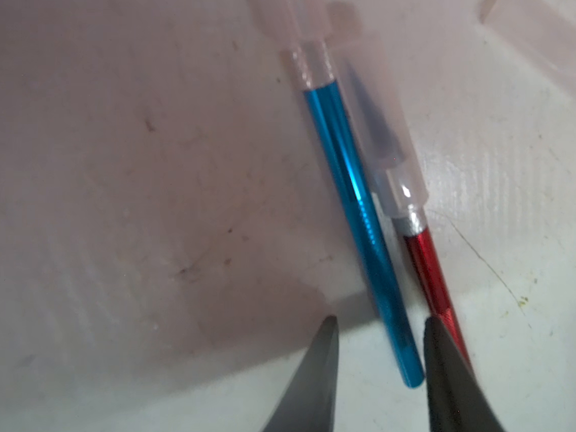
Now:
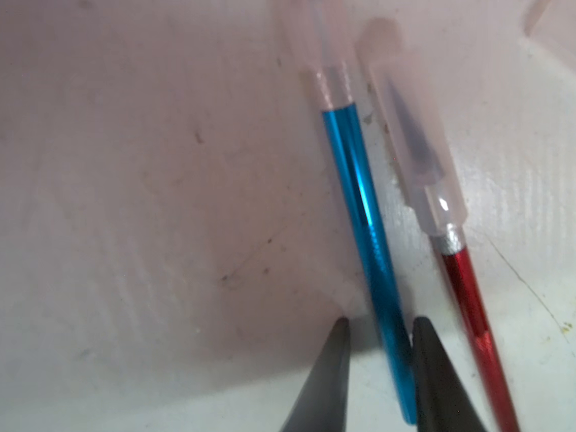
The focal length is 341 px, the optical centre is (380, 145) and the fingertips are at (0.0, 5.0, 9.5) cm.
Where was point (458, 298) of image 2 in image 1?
[420, 278]
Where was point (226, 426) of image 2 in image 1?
[191, 423]
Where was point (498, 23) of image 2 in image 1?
[454, 9]
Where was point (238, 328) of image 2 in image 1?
[200, 322]
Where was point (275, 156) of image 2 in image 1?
[235, 143]
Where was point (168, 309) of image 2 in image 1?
[122, 307]
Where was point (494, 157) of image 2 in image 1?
[453, 141]
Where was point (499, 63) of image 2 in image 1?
[456, 49]
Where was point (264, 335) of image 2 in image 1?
[229, 328]
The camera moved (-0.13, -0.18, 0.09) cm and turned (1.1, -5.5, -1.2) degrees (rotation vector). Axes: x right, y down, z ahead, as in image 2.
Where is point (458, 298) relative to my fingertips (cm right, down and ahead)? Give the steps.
In image 1: (420, 278)
Lens distortion: small
Without the rotation = (420, 278) rotated by (-1.1, 5.5, 1.2) degrees = (451, 289)
Parallax in y = 289 − 298 = -9 px, too small to triangulate
Depth by eye ≈ 9.7 cm
Right of the camera ≈ 2.2 cm
Down from the camera ≈ 4.1 cm
From the fingertips = (right, down, depth) − fingertips = (2.2, 4.1, 9.7) − (0.0, 5.0, 9.5) = (2.2, -0.9, 0.2) cm
Between the fingers? maybe
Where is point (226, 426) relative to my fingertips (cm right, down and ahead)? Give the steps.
In image 1: (191, 423)
Lens distortion: small
Without the rotation = (191, 423) rotated by (-1.1, 5.5, 1.2) degrees = (224, 417)
Parallax in y = 417 − 426 = -9 px, too small to triangulate
Depth by eye ≈ 9.7 cm
Right of the camera ≈ -4.4 cm
Down from the camera ≈ 7.5 cm
From the fingertips = (right, down, depth) − fingertips = (-4.4, 7.5, 9.7) − (0.0, 5.0, 9.5) = (-4.4, 2.5, 0.2) cm
Between the fingers? no
